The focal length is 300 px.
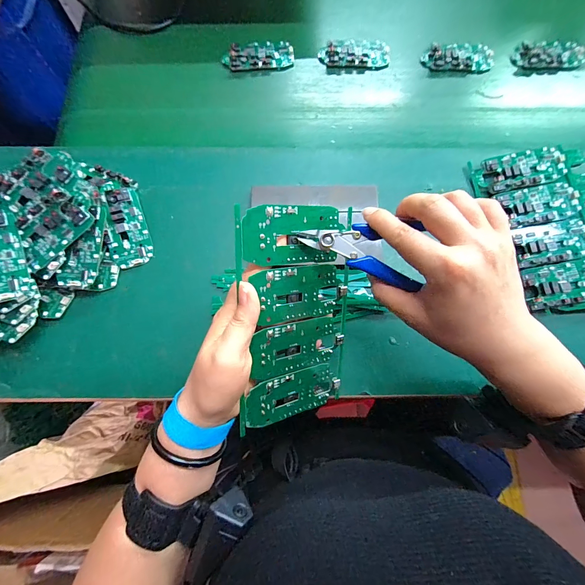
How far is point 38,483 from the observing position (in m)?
0.463

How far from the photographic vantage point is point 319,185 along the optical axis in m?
0.367

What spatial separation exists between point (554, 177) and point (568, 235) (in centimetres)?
7.2

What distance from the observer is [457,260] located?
0.184 metres

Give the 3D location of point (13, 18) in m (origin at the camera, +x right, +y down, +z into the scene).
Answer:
(-0.445, -0.437, 0.483)

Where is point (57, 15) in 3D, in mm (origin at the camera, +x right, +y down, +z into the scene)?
(-438, -518, 566)

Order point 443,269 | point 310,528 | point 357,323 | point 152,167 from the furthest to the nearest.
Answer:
point 152,167 → point 357,323 → point 310,528 → point 443,269

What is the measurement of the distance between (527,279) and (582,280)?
5.6cm

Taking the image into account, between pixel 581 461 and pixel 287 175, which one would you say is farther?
pixel 287 175

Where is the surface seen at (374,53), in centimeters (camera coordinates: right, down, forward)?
(11.4, -33.1, 42.0)

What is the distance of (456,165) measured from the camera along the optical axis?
14.84 inches

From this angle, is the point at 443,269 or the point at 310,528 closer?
the point at 443,269

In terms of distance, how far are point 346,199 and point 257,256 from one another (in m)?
0.180

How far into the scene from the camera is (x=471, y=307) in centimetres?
18.9

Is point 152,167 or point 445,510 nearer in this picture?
point 445,510

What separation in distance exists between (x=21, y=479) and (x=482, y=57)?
902 mm

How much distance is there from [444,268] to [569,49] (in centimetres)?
49.2

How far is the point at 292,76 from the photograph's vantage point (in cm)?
41.7

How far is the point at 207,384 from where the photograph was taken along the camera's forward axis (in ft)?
0.688

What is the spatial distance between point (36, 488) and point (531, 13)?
1093 millimetres

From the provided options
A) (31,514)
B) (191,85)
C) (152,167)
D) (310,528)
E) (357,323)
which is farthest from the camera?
(31,514)

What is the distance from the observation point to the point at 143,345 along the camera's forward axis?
1.065ft

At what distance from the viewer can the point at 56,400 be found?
311 mm
